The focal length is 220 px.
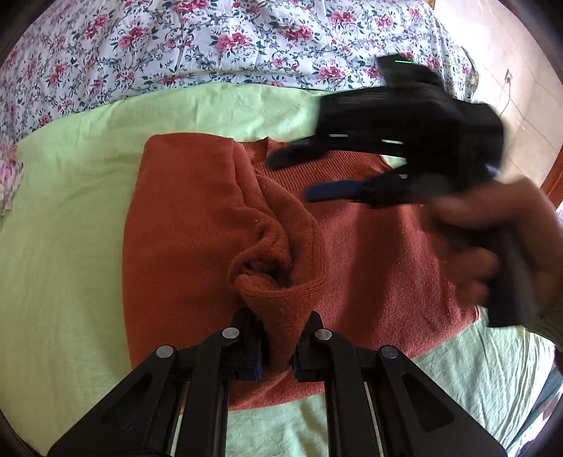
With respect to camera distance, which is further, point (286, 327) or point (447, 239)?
point (447, 239)

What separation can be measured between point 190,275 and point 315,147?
0.398 feet

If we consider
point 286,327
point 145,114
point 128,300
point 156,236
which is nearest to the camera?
point 286,327

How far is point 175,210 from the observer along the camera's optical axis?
0.554 feet

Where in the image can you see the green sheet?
[70,210]

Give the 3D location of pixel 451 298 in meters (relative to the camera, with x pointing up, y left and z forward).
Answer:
(-0.063, -0.173, 0.157)

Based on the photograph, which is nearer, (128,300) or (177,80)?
(128,300)

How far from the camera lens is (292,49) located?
263 millimetres

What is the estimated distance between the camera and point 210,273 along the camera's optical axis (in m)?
0.141

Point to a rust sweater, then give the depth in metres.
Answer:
(369, 253), 0.197 metres

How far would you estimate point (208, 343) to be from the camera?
72 mm

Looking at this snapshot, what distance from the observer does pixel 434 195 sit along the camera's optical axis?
0.337ft

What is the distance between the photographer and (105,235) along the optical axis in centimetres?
19.4

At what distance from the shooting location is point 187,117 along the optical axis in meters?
0.280

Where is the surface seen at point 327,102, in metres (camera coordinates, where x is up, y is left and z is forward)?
(0.074, -0.028, 0.103)

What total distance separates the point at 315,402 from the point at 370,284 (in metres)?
0.115

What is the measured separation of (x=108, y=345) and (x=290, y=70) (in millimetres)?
440

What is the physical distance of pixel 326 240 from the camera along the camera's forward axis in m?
0.203

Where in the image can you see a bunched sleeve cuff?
(271,291)

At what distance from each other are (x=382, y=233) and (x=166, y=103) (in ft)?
1.184
